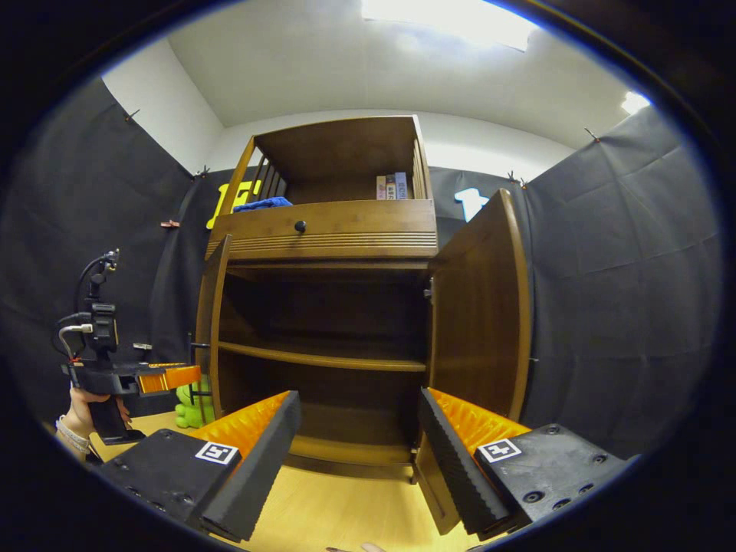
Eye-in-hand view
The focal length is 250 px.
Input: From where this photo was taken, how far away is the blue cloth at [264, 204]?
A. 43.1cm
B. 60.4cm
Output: B
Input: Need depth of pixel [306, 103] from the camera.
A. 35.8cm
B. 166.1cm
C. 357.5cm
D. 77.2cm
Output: B
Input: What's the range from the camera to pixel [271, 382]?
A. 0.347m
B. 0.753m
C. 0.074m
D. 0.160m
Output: B
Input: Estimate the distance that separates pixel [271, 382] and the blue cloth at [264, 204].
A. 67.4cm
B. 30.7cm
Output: A
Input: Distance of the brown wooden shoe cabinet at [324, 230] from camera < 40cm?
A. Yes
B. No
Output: B
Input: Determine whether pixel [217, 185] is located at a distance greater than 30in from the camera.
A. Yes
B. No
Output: A
